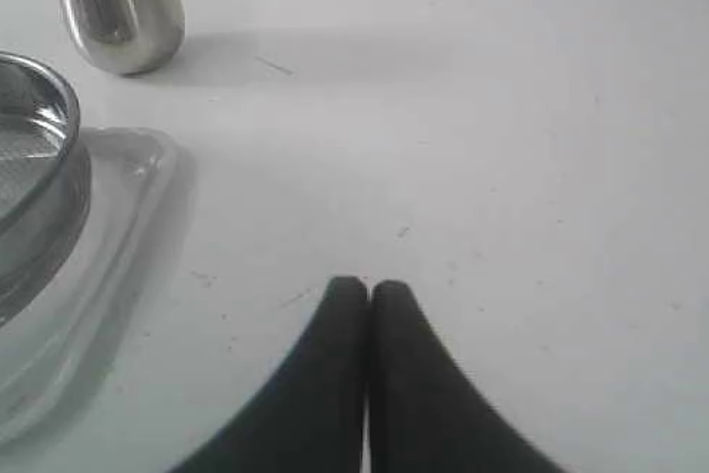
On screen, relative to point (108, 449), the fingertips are higher.
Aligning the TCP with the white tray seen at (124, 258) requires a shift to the left.
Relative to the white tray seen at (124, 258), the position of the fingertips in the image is lower.
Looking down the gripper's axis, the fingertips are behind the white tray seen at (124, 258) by 8.5 inches.
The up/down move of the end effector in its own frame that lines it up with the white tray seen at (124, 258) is 4.2 inches down.
